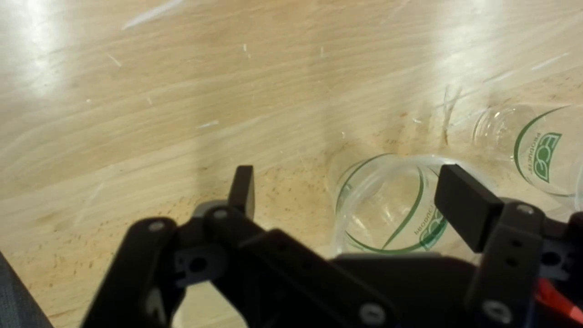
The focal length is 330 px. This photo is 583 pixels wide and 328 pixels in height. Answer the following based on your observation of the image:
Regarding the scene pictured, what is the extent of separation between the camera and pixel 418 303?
8.0 centimetres

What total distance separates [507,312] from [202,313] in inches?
11.62

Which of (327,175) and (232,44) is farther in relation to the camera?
(327,175)

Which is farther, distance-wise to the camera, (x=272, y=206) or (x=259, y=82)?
(x=272, y=206)

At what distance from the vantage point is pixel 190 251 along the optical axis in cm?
10.7

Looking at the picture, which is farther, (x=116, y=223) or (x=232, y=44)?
(x=116, y=223)

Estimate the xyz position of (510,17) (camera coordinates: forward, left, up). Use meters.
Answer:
(0.260, -0.168, 0.111)

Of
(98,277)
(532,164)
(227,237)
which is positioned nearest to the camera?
(227,237)

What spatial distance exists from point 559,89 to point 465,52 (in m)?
0.096

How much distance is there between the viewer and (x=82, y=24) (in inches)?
8.87

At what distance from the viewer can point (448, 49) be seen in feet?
0.857

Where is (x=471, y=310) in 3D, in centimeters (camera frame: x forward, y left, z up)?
(7.0, -3.7, -3.2)

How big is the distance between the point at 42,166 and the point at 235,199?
0.208 metres

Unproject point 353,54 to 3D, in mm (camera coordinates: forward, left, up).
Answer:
(254, -45, 81)

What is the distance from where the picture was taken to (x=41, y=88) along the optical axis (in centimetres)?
23.4

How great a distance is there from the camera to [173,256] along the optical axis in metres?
0.106

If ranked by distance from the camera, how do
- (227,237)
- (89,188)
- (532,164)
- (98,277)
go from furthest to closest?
(98,277) → (89,188) → (532,164) → (227,237)

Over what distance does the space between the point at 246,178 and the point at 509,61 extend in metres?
0.248

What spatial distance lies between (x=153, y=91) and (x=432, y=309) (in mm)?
231

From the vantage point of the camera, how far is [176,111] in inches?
9.87

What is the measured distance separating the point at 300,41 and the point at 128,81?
5.05 inches

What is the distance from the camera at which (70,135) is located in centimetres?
24.7

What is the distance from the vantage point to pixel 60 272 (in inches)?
10.99
